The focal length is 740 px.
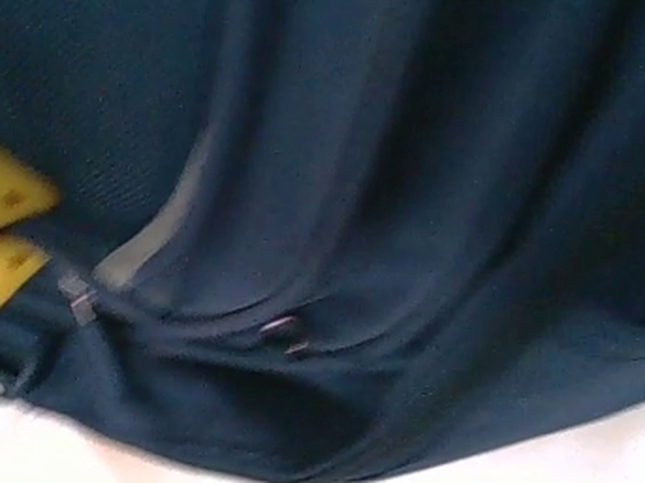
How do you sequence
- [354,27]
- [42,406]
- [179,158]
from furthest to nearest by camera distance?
[42,406], [179,158], [354,27]

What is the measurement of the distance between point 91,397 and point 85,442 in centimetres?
5.4

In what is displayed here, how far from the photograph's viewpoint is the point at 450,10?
0.468 feet

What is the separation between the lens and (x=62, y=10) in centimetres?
17.7

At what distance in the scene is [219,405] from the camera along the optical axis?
20.1 cm

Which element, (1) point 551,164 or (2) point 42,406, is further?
(2) point 42,406

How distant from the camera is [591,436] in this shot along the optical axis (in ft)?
0.619

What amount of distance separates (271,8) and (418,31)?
0.096ft

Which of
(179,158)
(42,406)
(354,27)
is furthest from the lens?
(42,406)

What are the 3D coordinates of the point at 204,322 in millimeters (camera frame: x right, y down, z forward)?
(-29, 20, 179)

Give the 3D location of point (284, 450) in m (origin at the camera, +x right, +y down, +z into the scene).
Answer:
(-0.010, 0.054, 0.188)

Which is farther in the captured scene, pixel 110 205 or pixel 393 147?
pixel 110 205

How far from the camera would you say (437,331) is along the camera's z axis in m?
0.163

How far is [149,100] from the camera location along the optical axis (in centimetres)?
17.4

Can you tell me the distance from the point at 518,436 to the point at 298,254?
0.225ft

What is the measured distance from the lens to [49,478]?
0.936 ft

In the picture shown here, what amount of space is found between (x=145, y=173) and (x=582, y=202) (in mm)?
99

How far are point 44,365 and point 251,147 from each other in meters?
0.132

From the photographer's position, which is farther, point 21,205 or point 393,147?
point 21,205

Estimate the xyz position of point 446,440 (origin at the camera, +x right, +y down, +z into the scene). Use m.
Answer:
(0.029, 0.047, 0.172)

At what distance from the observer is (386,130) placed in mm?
151

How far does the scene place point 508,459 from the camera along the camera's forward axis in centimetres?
19.8

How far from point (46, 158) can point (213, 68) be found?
5.9cm
